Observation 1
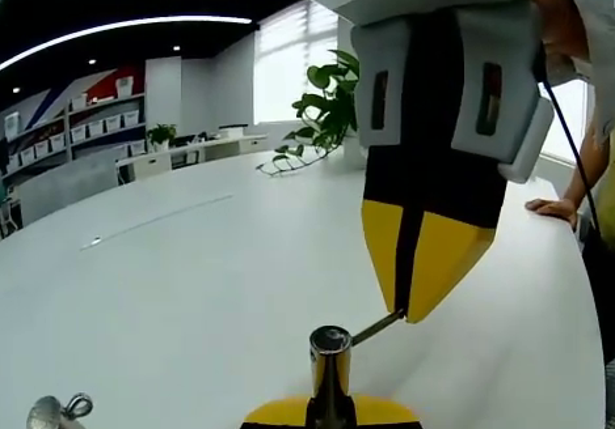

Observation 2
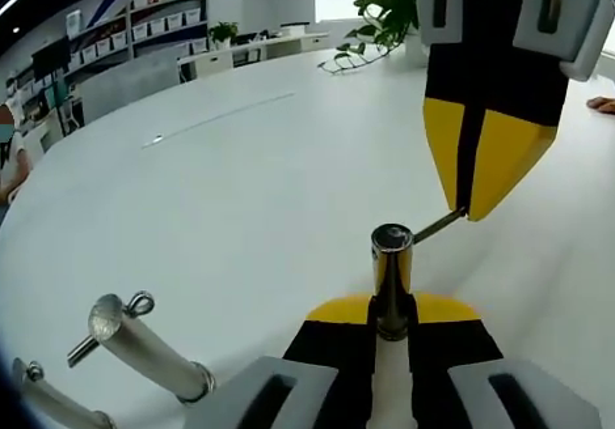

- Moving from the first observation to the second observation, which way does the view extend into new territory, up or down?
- down
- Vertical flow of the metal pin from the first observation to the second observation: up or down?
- up
